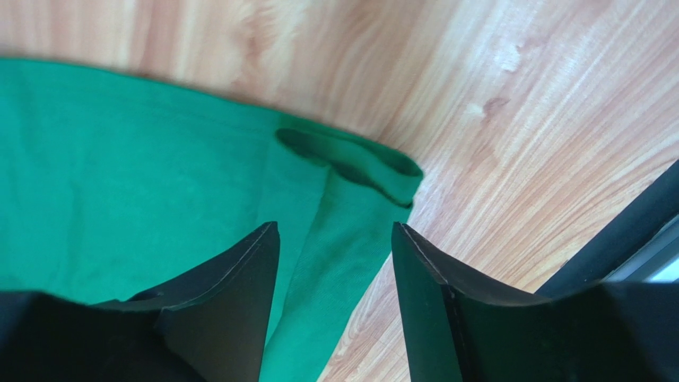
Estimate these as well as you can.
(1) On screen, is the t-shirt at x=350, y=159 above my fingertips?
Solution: Yes.
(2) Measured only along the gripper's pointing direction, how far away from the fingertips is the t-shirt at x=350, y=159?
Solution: Roughly 1.8 in.
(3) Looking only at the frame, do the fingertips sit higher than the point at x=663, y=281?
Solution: Yes.
